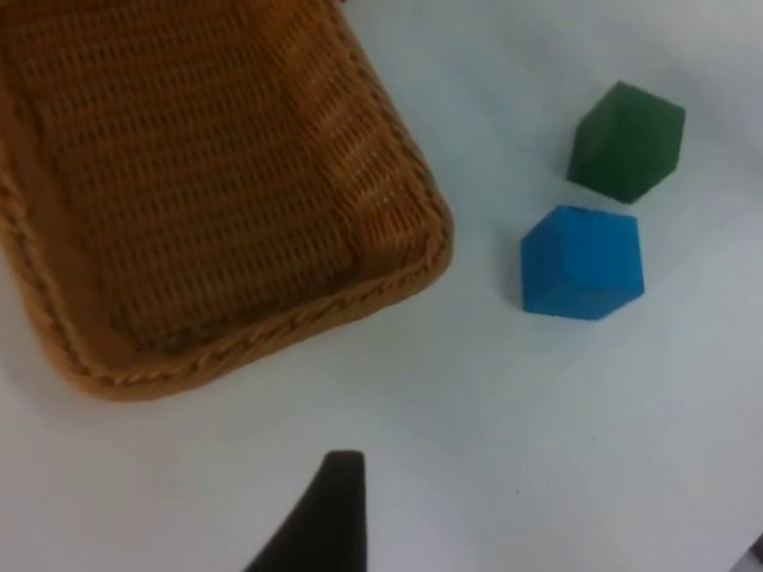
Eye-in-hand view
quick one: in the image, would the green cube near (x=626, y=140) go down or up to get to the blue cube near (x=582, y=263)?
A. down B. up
A.

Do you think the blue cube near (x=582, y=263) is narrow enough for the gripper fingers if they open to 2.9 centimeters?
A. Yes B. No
B.

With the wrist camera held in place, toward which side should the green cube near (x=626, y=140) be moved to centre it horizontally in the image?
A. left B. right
A.

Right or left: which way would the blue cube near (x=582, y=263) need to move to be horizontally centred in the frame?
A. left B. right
A.

